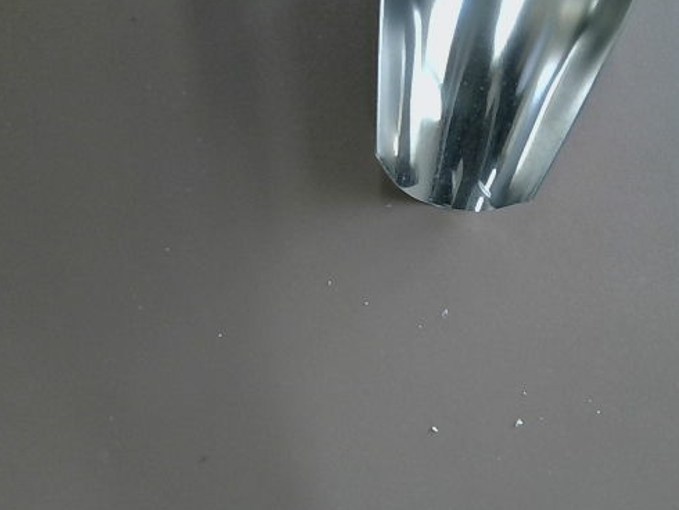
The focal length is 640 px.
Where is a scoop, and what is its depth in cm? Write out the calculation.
Position in the image: (498, 36)
Endpoints: (379, 76), (594, 82)
Apparent size = √((594 - 379)² + (82 - 76)²) = 215 px
Real size ≈ 8.6 cm
Distance = focal length × real size / apparent size = 640 × 8.6 / 215 = 25.6 cm
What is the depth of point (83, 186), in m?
0.276
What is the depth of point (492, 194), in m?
0.270
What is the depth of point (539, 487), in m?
0.306
